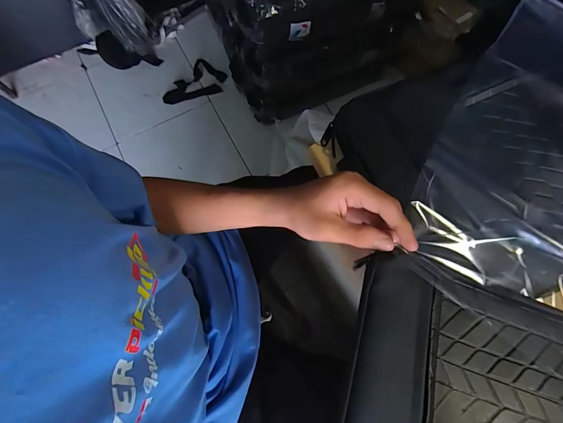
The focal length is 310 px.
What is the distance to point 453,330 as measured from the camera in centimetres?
26.3

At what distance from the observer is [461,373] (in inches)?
9.88

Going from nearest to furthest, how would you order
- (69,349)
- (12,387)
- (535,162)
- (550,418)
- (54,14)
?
(12,387), (69,349), (550,418), (535,162), (54,14)

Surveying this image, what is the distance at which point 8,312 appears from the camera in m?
0.147

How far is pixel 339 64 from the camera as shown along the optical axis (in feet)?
3.320

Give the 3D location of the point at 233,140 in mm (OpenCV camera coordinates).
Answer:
(-199, -293, 1298)

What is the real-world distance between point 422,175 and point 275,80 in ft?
2.653

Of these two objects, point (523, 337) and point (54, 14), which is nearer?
point (523, 337)

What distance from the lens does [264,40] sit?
894mm

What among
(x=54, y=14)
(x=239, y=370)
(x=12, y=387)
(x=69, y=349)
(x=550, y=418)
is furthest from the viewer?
(x=54, y=14)

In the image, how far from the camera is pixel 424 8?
0.958 metres

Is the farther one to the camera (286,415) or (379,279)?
(286,415)

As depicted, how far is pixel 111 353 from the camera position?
7.72 inches

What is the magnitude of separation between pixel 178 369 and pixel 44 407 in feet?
0.406

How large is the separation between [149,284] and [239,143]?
3.649ft

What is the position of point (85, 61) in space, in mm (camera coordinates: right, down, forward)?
(-853, -651, 1357)

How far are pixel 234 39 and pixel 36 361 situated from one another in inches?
48.10

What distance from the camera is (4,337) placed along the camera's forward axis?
0.144 m

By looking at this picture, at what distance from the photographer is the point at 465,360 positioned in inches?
10.06

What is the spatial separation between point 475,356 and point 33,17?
4.857 ft

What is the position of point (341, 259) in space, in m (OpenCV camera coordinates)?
(0.129, 0.104, 0.675)

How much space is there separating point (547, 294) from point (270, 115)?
3.309 feet

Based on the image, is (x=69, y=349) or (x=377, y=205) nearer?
(x=69, y=349)
